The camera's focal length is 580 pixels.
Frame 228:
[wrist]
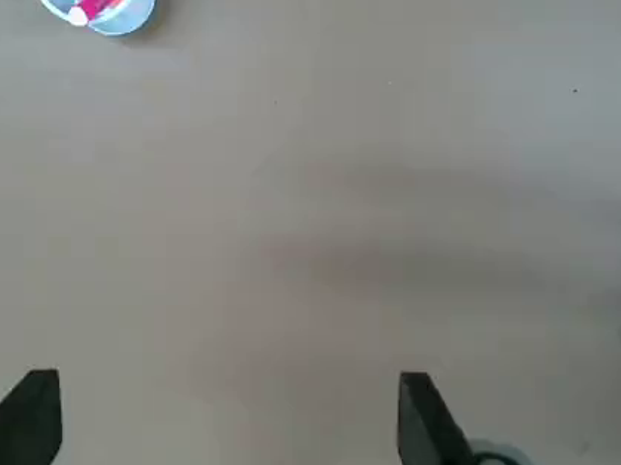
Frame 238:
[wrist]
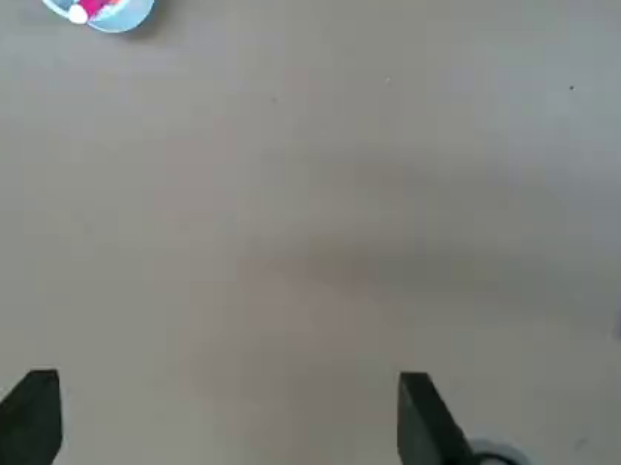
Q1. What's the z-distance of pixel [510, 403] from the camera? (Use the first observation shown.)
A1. about 66.6 cm

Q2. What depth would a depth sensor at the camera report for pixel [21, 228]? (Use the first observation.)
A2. about 57.5 cm

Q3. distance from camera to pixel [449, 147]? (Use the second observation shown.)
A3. about 59.8 cm

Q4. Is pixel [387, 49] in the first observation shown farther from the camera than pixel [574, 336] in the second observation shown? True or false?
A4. false

